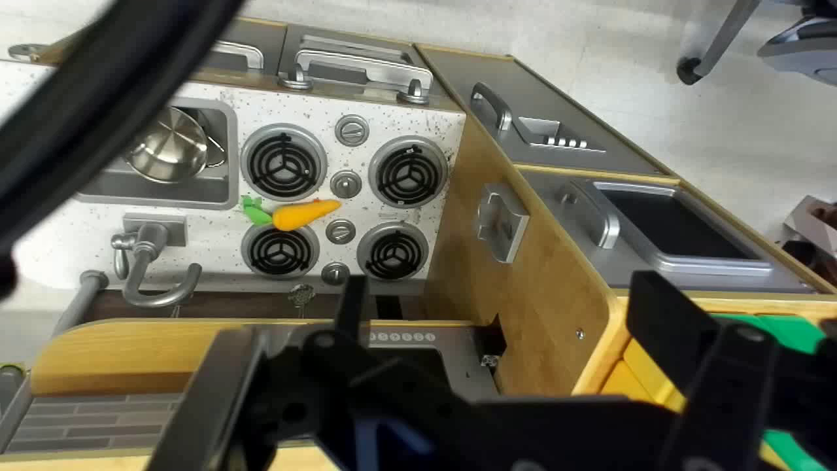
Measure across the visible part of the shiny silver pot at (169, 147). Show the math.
Physical size ≈ 12.1 cm
Edge pixels: (149, 180), (197, 123)
Size in pixels = √((197 − 149)² + (180 − 123)²) = 75 px
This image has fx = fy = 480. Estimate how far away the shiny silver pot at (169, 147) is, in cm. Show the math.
Distance from the camera = focal length × physical size / size in pixels = 480 × 12.1 / 75 = 77.4 cm
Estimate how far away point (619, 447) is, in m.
0.08
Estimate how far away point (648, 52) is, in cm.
113.9
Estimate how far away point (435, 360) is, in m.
0.59
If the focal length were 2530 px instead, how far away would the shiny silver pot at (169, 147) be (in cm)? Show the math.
Distance from the camera = focal length × physical size / size in pixels = 2530 × 12.1 / 75 = 408.2 cm
